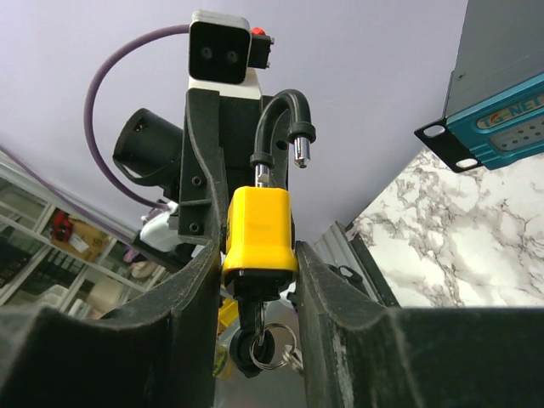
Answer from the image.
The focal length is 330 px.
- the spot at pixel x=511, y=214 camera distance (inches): 18.2
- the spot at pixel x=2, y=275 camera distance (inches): 81.8
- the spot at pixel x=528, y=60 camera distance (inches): 5.8
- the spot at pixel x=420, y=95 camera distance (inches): 27.7
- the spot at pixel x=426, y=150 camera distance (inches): 27.3
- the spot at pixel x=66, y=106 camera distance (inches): 25.0
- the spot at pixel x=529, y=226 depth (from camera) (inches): 17.0
